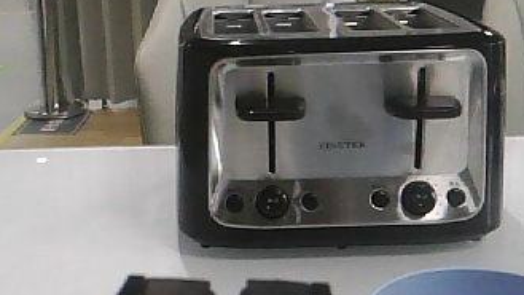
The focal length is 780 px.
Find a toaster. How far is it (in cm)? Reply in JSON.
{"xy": [343, 125], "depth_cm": 58.9}
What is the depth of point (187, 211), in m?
0.613
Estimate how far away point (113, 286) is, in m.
0.573
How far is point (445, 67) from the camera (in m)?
0.577
